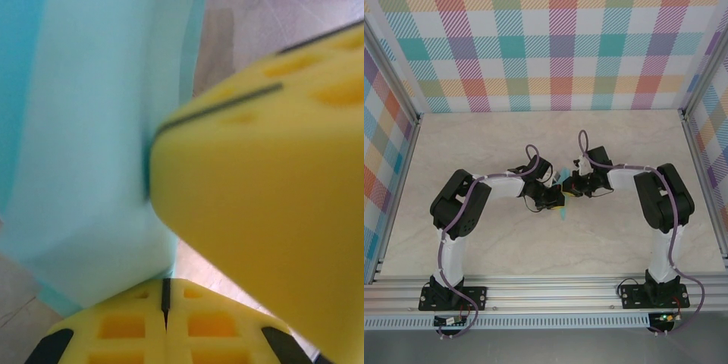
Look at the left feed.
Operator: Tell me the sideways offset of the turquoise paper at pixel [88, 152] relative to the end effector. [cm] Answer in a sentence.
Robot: To line the gripper up with the turquoise paper at pixel [88, 152], it needs to move 1.5cm to the left.
